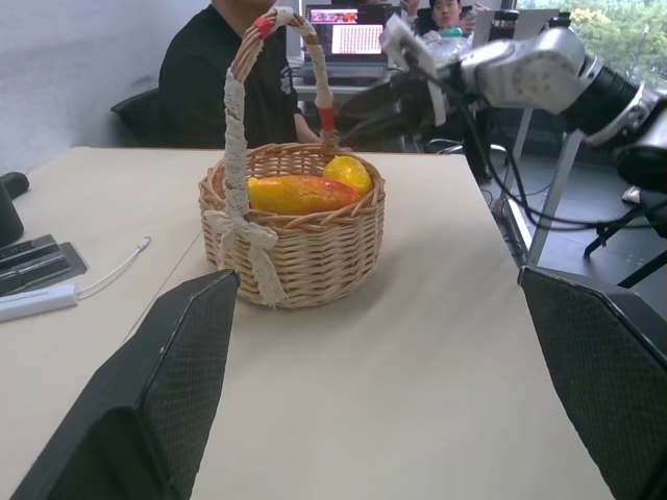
Work out how far the surface at (x=363, y=263) is from the camera's viewpoint. I need it in inches. Tell me briefly.
Answer: Roughly 15.9 inches from the viewpoint.
Please tell me the depth of the surface at (x=563, y=320) as seen from the camera. I need it in inches. Tell me briefly.
Answer: It's 3.3 inches away.
Work out how far the surface at (x=31, y=128) is from the camera's viewpoint. I need it in inches. Tell me briefly.
Answer: That's 29.7 inches.
Give me the range from the camera to the surface at (x=592, y=383). I need it in inches. Tell me briefly.
Answer: The depth is 2.9 inches.
what is distance of the surface at (x=114, y=99) to the camera
I need it in inches. Tell me briefly.
Answer: It's about 35.7 inches away.
